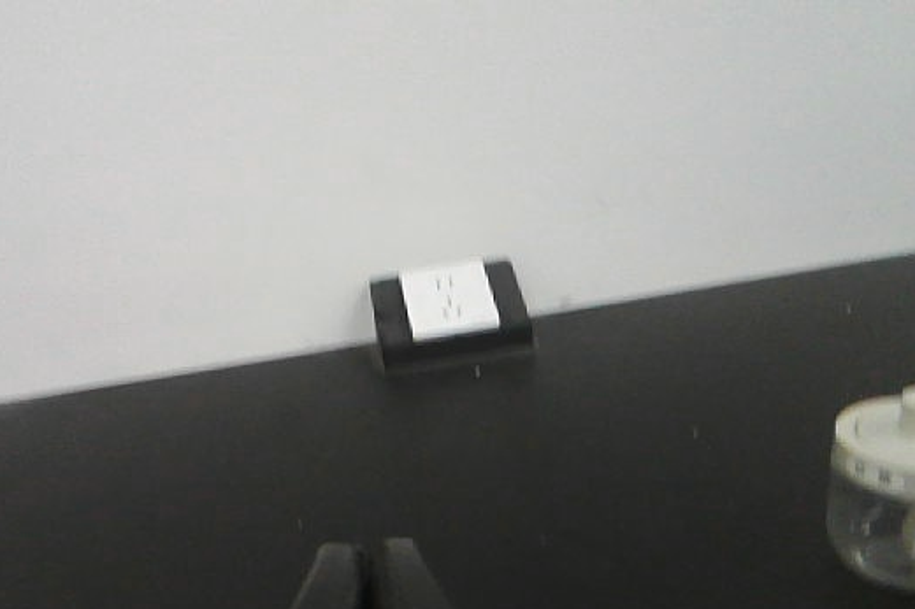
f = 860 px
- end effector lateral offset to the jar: Right 25.8 centimeters.
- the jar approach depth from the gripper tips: 26.7 centimeters.
